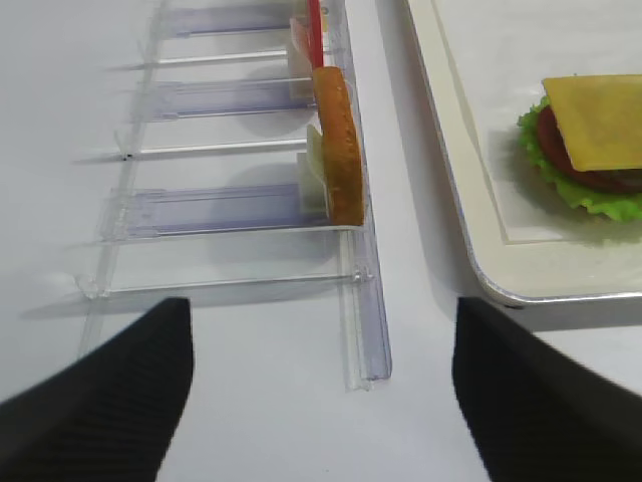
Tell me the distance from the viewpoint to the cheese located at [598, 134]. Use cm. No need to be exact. 31 cm
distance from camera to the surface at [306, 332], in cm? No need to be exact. 30 cm
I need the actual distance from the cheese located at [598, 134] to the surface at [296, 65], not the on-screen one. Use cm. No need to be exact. 21 cm
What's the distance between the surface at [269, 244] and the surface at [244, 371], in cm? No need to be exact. 9 cm
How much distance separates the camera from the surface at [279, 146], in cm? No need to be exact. 38 cm
